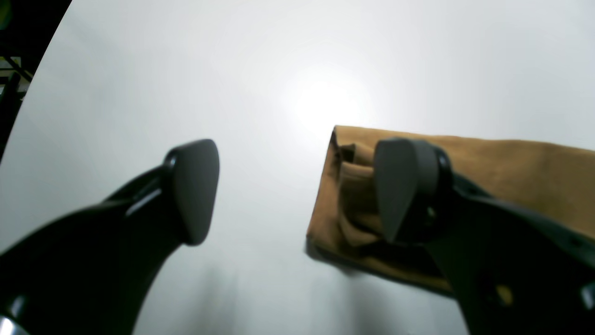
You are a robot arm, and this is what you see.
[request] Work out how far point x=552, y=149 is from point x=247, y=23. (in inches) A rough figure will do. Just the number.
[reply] 11
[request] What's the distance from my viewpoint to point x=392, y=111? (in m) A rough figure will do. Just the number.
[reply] 0.20
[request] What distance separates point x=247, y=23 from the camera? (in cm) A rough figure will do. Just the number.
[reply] 26
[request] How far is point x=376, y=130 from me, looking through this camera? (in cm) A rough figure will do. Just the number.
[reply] 19
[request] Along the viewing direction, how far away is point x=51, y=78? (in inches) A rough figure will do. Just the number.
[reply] 11
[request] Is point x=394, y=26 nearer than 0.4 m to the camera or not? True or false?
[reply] True.
